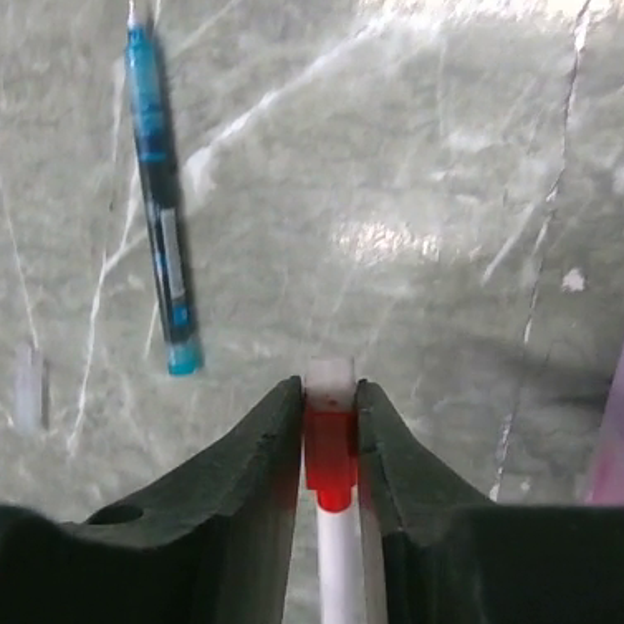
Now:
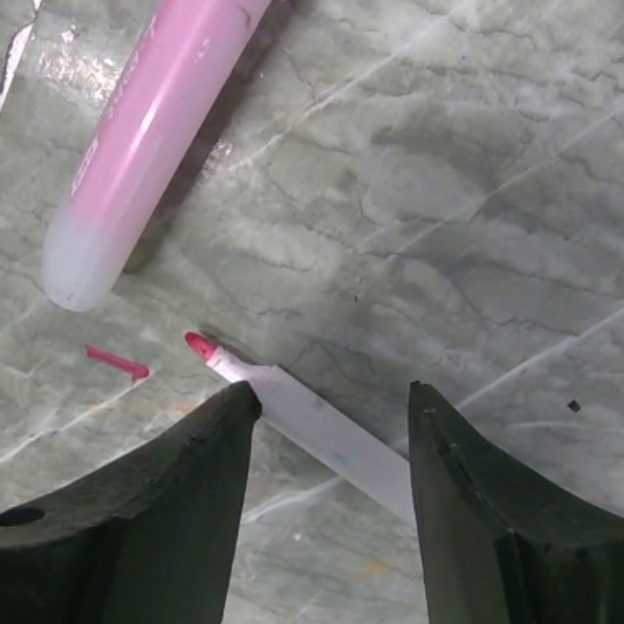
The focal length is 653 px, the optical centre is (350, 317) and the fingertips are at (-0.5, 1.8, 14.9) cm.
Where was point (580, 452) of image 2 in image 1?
out of view
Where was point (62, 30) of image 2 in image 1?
[519, 484]
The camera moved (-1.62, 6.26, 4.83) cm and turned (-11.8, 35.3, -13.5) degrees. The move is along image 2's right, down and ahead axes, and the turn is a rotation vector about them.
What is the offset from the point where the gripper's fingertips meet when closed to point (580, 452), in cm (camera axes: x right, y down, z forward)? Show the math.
Same point in image 1: out of view, so can't triangulate
Depth ≈ 16.4 cm
Right of the camera = (x − centre x) × depth ÷ focal length = (580 − 350) × 16.4 ÷ 653 = 5.8 cm
Down from the camera = (y − centre y) × depth ÷ focal length = (452 − 317) × 16.4 ÷ 653 = 3.4 cm
From the fingertips = (right, down, depth) − fingertips = (5.8, 3.4, 16.4) − (-0.5, 1.8, 14.9) = (6.3, 1.6, 1.5) cm
Between the fingers? no
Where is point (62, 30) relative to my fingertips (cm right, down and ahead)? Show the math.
Same point in image 1: (519, 484)
Lens distortion: small
With the camera's turn undone = (519, 484) rotated by (11.8, -35.3, 13.5) degrees = (76, 333)
Shift in y = 333 − 30 = 303 px
Pixels from centre = 333 − 317 = 16 px
Depth = (focal length × move down − pixels from centre × move ahead) ÷ shift = (653 × 6.26 − 16 × 4.83) ÷ 303 = (4087.78 − 77.28) ÷ 303 = 4010.5 ÷ 303 = 13.2 cm
Right of the camera = (x − centre x) × depth ÷ focal length = (62 − 350) × 13.2 ÷ 653 = -5.8 cm
Down from the camera = (y − centre y) × depth ÷ focal length = (30 − 317) × 13.2 ÷ 653 = -5.8 cm
From the fingertips = (right, down, depth) − fingertips = (-5.8, -5.8, 13.2) − (-0.5, 1.8, 14.9) = (-5.3, -7.6, -1.7) cm
Between the fingers? no
